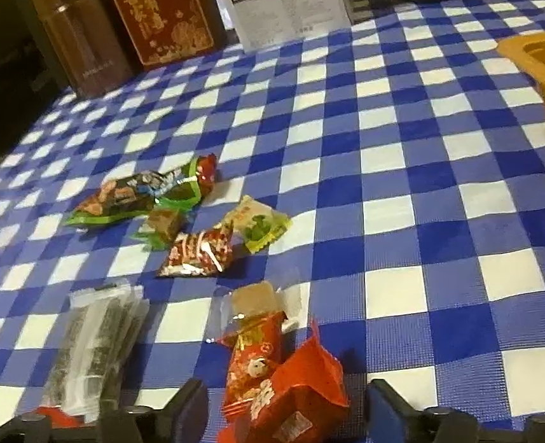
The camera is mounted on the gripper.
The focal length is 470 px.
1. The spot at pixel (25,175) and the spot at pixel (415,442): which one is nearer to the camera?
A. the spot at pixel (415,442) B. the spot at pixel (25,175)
A
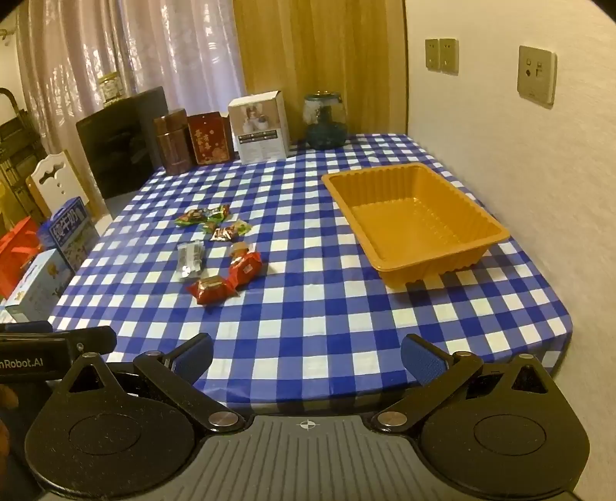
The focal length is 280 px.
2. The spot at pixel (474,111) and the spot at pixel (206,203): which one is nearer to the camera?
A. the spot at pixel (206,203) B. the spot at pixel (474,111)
B
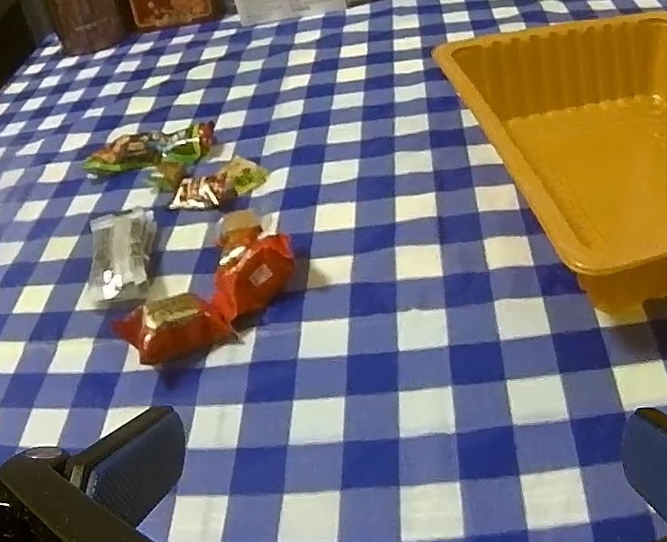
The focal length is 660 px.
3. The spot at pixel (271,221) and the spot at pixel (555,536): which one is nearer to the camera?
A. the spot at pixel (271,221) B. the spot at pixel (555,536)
B
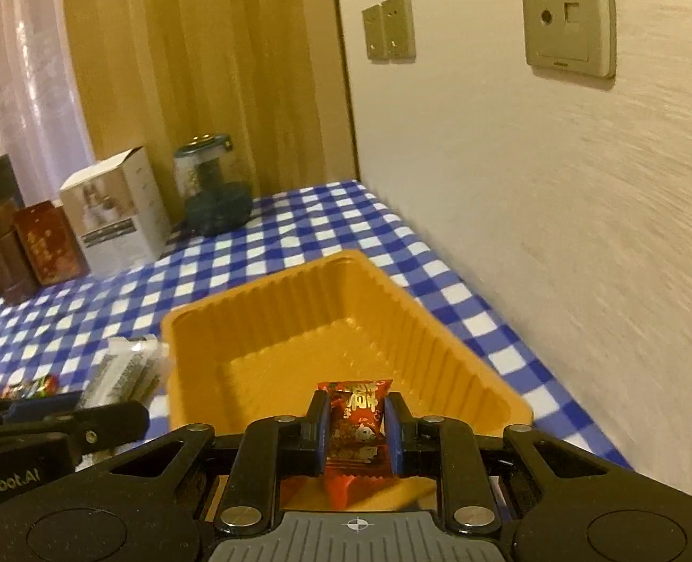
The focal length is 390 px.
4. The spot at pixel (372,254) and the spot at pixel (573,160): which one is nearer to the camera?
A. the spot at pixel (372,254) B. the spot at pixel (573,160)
B
